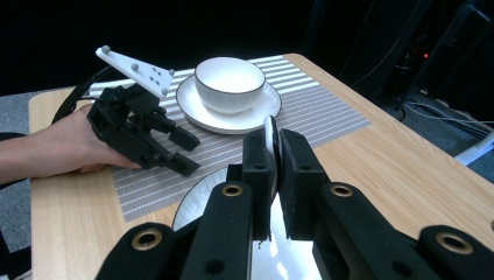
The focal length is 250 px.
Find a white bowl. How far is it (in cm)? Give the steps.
Location: (231, 78)
Edges: (196, 85), (262, 85)
Apparent size = 262 - 196 = 66 px
Physical size ≈ 10.7 cm
Depth = focal length * physical size / apparent size = 250 * 10.7 / 66 = 40.5 cm
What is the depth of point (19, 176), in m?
0.283
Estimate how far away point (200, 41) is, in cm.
136.9
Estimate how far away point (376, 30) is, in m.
1.265
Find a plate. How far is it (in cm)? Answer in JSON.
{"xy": [198, 109], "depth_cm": 43.6}
